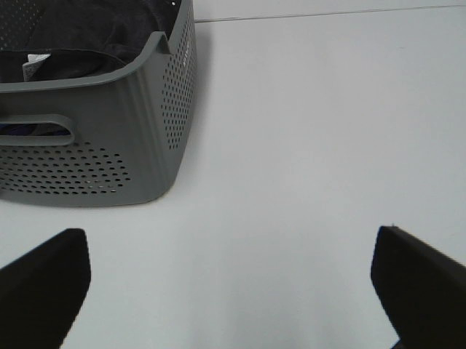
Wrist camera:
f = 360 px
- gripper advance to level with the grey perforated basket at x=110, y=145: 217 millimeters.
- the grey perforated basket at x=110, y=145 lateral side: Left.
